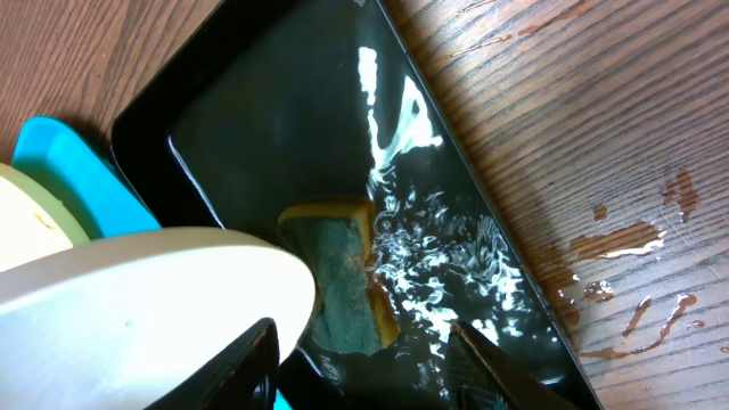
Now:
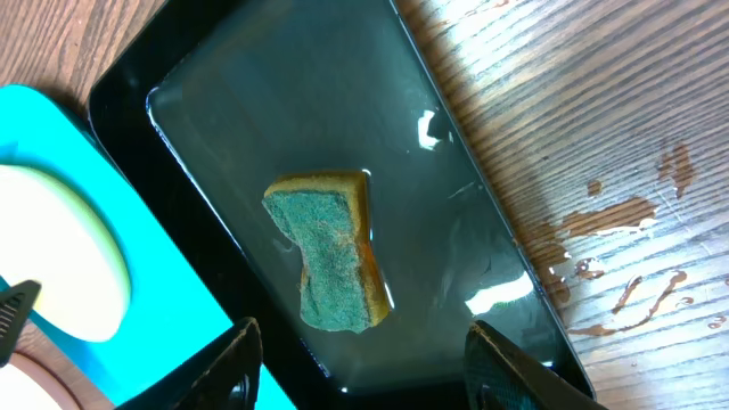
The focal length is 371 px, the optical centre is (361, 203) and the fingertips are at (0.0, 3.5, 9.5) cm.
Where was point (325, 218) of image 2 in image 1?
[336, 243]
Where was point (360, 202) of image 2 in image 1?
[370, 227]
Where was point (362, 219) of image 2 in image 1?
[372, 243]
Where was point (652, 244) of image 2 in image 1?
[659, 267]
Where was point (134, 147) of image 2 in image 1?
[153, 172]
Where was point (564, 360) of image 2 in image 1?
[572, 380]
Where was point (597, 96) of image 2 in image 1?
[600, 124]
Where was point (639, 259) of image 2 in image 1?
[648, 282]
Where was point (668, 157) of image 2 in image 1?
[672, 183]
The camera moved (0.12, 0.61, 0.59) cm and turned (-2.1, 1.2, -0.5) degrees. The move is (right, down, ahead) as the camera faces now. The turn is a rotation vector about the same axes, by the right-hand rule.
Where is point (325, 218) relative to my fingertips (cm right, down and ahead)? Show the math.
Match in image 1: (336, 243)
Lens distortion: small
Without the rotation = (336, 243) rotated by (2.1, -1.2, 0.5) degrees = (328, 229)
Parallax in y = 229 - 218 = 11 px
Pixels from centre = 229 - 203 = 26 px
Depth = (focal length * move down - pixels from centre * move ahead) / parallax = (371 * 0.61 - 26 * 0.59) / 11 = (226.31 - 15.34) / 11 = 210.97 / 11 = 19.2 cm
Right of the camera = (x - centre x) * depth / focal length = (325 - 361) * 19.2 / 371 = -1.9 cm
Down from the camera = (y - centre y) * depth / focal length = (218 - 203) * 19.2 / 371 = 0.8 cm
Offset = (right, down, depth) - fingertips = (-1.9, 0.8, 19.2) - (0.0, 3.5, 9.5) = (-1.9, -2.7, 9.7) cm
Is that point where the fingertips would close? no
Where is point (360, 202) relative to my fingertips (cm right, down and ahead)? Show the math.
Match in image 1: (370, 227)
Lens distortion: small, but the point shifts too little to triangulate reliably
Depth by eye ≈ 20.1 cm
Right of the camera = (x - centre x) * depth / focal length = (360 - 361) * 20.1 / 371 = -0.1 cm
Down from the camera = (y - centre y) * depth / focal length = (202 - 203) * 20.1 / 371 = -0.1 cm
Offset = (right, down, depth) - fingertips = (-0.1, -0.1, 20.1) - (0.0, 3.5, 9.5) = (-0.1, -3.6, 10.6) cm
Is that point where the fingertips would close? no
